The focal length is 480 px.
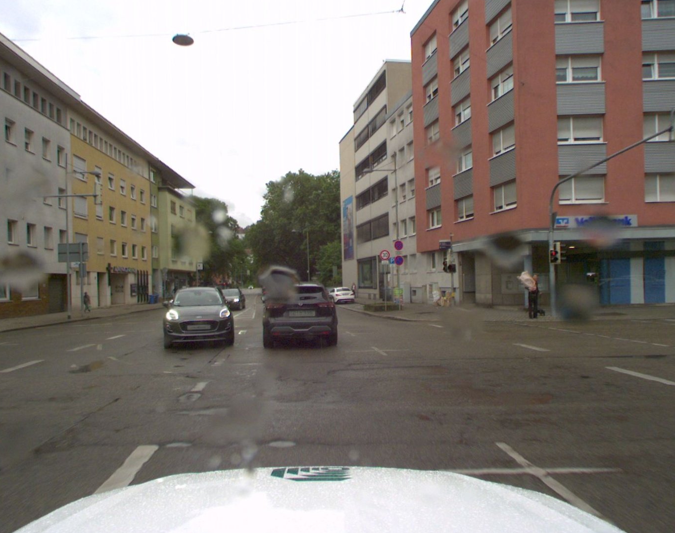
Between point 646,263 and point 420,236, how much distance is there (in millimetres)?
13698

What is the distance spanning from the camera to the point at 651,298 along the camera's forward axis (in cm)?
2359

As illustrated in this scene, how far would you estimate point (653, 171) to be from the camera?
2338 cm

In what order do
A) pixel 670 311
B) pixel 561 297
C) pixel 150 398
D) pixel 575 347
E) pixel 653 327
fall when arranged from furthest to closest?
pixel 561 297, pixel 670 311, pixel 653 327, pixel 575 347, pixel 150 398

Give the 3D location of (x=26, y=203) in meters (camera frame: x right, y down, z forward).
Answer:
(-19.40, -3.85, 28.64)

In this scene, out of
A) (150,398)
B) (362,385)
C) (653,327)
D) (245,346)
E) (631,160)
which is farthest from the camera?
(631,160)

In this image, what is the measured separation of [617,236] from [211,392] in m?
20.7

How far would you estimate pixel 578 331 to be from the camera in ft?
47.4

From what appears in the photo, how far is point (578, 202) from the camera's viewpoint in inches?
902

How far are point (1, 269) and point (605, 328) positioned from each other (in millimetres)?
29358

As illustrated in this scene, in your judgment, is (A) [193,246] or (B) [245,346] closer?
(B) [245,346]

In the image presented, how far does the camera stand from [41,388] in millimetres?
6925

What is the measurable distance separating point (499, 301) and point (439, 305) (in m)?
4.38

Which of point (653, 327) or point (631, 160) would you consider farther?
point (631, 160)

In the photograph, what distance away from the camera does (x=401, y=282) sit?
37098 millimetres

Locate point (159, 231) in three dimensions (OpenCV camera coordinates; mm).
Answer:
(-20712, -3994, 53902)

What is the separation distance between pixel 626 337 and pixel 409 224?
24.7 metres

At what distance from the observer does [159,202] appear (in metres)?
54.2

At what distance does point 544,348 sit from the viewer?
10623 mm

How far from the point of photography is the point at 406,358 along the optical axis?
9.47 meters

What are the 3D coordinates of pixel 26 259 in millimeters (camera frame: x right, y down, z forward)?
(-19335, -395, 28410)

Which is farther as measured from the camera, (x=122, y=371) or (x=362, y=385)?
(x=122, y=371)

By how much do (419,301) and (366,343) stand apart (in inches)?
945
